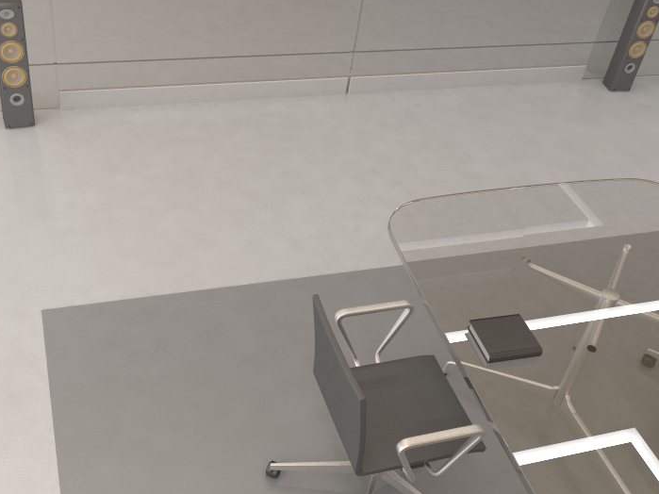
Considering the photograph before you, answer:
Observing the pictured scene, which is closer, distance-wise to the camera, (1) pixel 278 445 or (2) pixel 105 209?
(1) pixel 278 445

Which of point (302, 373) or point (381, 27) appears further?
point (381, 27)

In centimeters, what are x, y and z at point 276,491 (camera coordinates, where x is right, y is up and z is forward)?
(-19, -86, 295)

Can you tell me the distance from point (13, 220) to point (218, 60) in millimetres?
1535

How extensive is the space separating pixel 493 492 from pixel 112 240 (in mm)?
2006

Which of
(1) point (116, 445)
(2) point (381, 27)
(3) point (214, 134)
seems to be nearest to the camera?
(1) point (116, 445)

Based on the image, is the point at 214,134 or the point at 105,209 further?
the point at 214,134

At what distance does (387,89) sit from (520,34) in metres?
0.92

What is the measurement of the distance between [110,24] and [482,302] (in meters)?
2.69

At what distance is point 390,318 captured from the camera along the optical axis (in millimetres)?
3700

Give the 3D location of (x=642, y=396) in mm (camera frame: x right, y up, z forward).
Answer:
(943, -451, 2550)

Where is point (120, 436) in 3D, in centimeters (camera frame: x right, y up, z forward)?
(-76, -69, 303)

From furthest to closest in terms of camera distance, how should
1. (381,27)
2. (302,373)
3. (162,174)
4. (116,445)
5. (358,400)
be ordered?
(381,27) → (162,174) → (302,373) → (116,445) → (358,400)

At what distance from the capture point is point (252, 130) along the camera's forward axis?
4715mm

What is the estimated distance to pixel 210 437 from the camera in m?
3.08

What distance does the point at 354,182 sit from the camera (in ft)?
14.6

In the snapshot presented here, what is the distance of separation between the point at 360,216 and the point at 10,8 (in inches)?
78.1

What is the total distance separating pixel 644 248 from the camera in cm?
313

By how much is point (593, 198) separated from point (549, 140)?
1.80m

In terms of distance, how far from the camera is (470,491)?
3.06 metres

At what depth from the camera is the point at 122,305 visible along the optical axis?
11.6 feet

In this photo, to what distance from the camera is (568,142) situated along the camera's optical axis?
5075mm

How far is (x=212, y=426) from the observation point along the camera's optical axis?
10.2 ft
